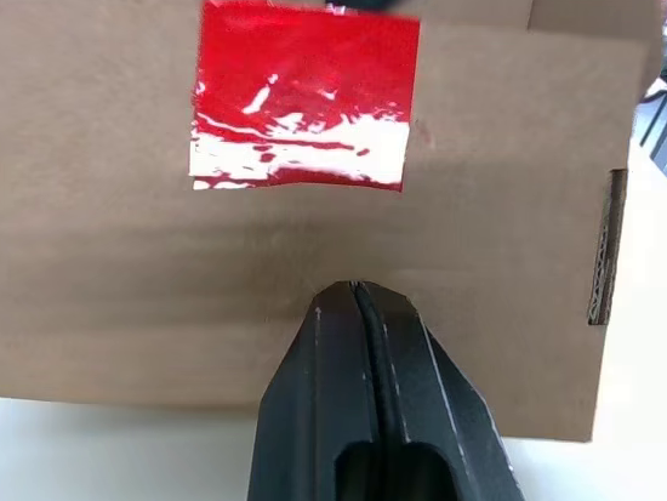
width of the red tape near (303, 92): 4 cm
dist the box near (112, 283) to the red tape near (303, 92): 5 cm
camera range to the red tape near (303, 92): 9 cm
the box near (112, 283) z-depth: 9 cm
